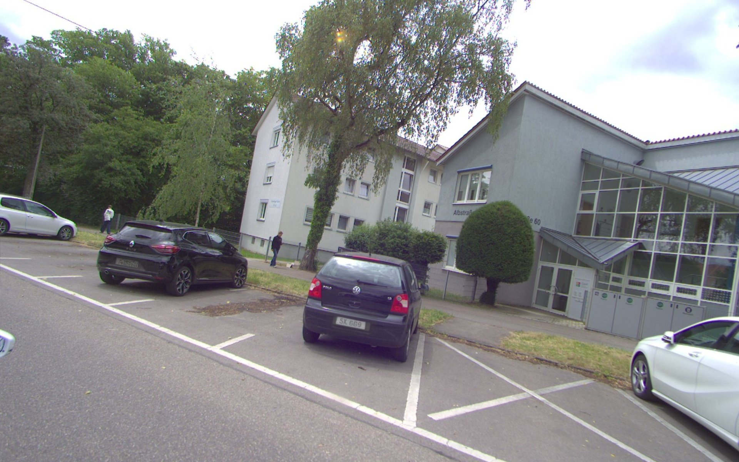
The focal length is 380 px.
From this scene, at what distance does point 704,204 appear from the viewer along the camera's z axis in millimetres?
15227

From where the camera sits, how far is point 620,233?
67.2 ft

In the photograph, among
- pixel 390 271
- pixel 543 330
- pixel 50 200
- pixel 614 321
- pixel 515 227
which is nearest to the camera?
pixel 390 271

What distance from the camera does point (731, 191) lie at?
14283 mm

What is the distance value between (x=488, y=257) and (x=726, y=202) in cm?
874

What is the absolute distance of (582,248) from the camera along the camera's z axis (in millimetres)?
16657

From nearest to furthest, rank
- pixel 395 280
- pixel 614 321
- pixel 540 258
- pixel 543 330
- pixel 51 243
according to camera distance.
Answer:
pixel 395 280
pixel 543 330
pixel 614 321
pixel 51 243
pixel 540 258

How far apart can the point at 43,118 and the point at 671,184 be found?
29.7 meters

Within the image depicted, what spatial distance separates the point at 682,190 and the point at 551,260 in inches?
220

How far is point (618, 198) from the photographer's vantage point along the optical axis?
20235 millimetres

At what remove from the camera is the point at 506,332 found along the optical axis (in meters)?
9.12

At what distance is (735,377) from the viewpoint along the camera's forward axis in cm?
378

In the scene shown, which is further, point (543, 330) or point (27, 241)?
point (27, 241)

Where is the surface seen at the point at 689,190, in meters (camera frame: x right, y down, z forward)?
(12.30, -1.87, 14.65)

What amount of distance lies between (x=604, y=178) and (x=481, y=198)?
21.1ft

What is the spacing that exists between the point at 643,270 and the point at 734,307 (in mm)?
7437

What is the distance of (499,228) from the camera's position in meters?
13.6

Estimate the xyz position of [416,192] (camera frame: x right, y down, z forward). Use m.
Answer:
(3.60, -3.71, 29.94)

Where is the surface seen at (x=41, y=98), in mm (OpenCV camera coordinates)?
(-17018, -7106, 19600)

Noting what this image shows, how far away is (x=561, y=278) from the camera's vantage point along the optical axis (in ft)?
61.0

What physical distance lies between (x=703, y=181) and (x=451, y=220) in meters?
11.0

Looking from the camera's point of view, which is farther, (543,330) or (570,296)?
(570,296)
